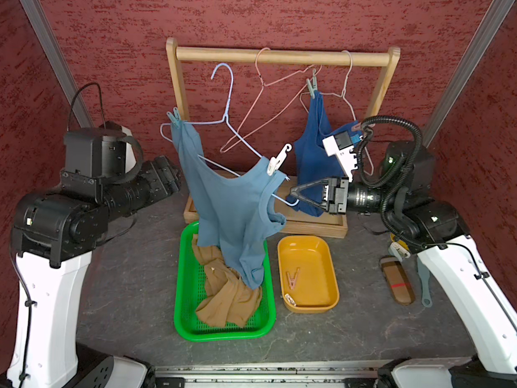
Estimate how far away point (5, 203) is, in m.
0.712
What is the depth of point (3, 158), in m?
0.703
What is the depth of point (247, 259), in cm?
88.5
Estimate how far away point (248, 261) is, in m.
0.886
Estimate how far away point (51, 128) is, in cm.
87.6
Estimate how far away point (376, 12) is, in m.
0.794
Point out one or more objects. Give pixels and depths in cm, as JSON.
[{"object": "teal clothespin", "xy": [313, 89], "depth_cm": 86.6}]
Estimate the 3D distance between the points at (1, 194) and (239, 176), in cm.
55.5
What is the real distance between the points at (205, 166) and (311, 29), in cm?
48.9
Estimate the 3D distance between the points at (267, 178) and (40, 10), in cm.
75.9
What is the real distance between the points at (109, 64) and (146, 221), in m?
0.519
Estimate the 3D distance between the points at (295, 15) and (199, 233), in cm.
67.2
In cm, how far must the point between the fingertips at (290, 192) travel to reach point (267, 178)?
5.6
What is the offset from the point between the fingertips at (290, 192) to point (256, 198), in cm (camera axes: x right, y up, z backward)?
-6.2, -0.9, -6.1
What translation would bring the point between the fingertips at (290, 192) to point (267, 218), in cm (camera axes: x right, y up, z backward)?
-3.6, -5.3, -10.4
